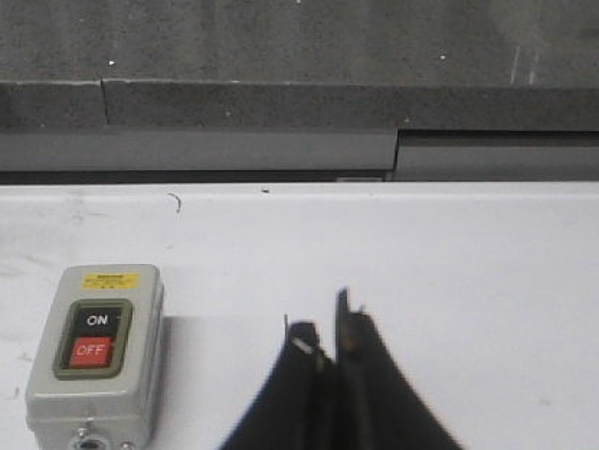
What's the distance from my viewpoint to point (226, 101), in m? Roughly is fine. Point (226, 101) appears at a camera distance of 0.52 m.
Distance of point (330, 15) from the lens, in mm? The depth of point (330, 15) is 625 mm.
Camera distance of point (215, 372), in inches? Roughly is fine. Point (215, 372) sits 17 in from the camera.
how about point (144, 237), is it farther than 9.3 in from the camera Yes
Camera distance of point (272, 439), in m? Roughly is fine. Measured from the camera, point (272, 439) is 0.08 m away.
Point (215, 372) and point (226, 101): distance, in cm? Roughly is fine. A string stretched from point (215, 372) to point (226, 101) would measure 20 cm.
